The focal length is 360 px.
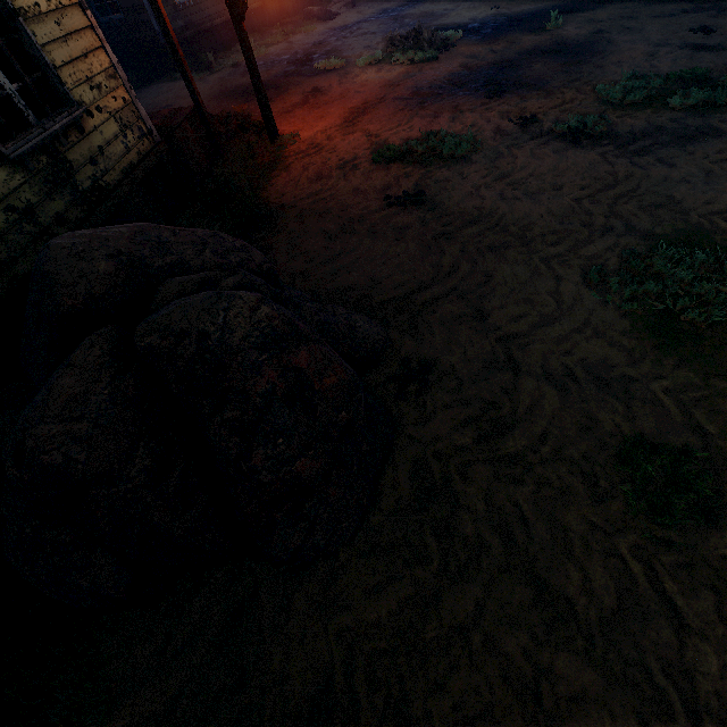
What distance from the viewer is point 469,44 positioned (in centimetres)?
1027

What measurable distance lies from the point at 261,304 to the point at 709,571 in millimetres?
3205

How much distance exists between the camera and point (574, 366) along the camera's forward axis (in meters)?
3.30

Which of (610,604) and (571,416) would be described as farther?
(571,416)

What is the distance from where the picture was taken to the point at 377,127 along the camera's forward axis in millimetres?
7645

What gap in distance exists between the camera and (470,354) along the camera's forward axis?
3566 mm

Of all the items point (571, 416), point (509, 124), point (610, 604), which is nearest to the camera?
point (610, 604)

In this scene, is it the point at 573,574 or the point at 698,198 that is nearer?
the point at 573,574

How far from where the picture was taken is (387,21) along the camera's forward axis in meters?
14.6

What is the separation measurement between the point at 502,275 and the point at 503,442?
214cm

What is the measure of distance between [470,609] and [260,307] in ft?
7.59

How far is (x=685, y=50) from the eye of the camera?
24.5 ft

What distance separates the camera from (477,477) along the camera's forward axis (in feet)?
9.30

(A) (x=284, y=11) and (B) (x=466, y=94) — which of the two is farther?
(A) (x=284, y=11)

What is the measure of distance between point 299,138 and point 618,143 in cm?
604

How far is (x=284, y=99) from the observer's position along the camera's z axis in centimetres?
1009

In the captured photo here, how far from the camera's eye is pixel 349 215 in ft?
18.5

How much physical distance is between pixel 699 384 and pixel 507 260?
7.32 feet

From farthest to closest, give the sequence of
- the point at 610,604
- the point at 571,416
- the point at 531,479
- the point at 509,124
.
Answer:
the point at 509,124, the point at 571,416, the point at 531,479, the point at 610,604

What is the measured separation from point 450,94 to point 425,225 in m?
5.23

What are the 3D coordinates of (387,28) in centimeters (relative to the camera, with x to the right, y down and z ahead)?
(91, -1251, 1359)

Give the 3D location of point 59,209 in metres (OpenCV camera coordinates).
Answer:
(-3.54, -1.79, 4.24)

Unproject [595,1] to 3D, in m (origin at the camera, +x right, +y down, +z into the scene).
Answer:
(7.05, -10.99, 11.04)
